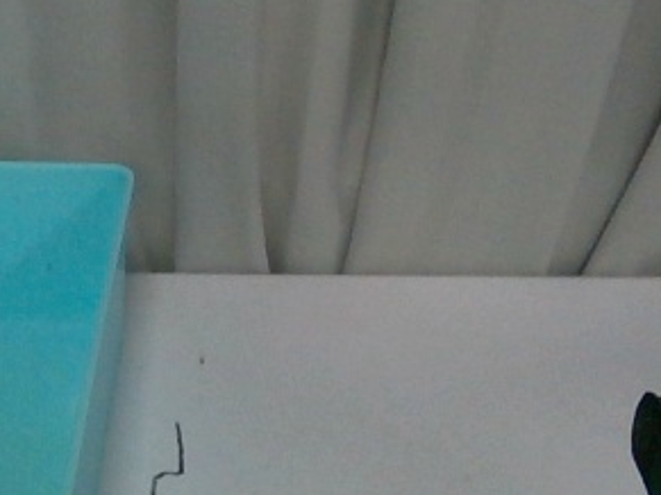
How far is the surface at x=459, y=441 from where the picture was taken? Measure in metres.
0.479
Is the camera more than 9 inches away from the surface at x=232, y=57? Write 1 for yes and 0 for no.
1
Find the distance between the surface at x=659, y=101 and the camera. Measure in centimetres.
55.2
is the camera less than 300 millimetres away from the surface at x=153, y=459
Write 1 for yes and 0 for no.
0
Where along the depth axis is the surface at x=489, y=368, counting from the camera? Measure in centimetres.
52.8
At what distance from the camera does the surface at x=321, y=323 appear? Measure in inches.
21.4
